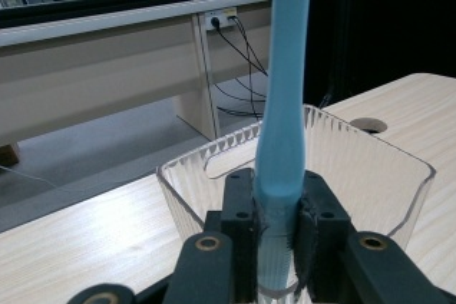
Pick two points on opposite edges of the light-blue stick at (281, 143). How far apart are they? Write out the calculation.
True size ≈ 1.2 cm
Edges: (258, 142), (302, 145)
Size in pixels = √((302 − 258)² + (145 − 142)²) = 44 px
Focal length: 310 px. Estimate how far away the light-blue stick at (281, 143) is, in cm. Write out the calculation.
Depth = focal length × true size ÷ size in pixels = 310 × 1.2 ÷ 44 = 8.5 cm
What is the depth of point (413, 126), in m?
0.412
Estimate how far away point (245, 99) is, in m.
1.999
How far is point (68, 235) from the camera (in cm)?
29.3
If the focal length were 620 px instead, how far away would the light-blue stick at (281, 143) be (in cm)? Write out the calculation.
Depth = focal length × true size ÷ size in pixels = 620 × 1.2 ÷ 44 = 16.9 cm
